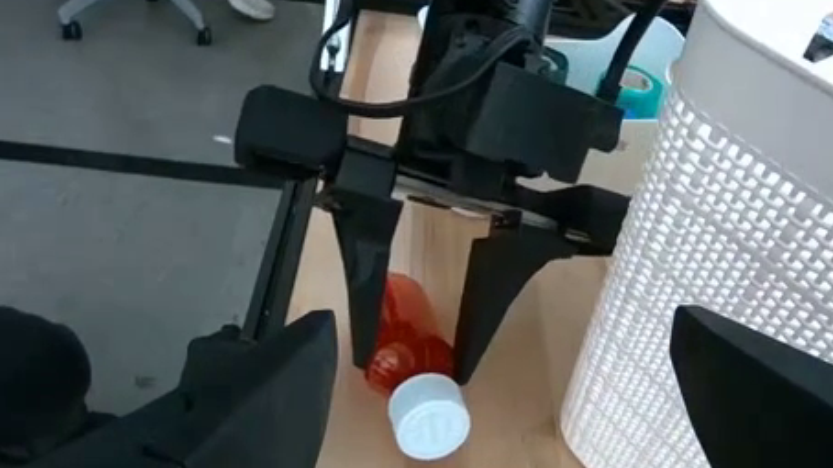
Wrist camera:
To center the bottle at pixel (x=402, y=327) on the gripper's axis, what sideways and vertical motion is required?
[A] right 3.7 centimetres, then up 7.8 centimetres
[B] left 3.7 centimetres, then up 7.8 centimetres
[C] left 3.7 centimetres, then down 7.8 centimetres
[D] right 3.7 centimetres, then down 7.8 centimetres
C
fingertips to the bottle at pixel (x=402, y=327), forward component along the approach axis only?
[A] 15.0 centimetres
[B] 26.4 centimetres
A
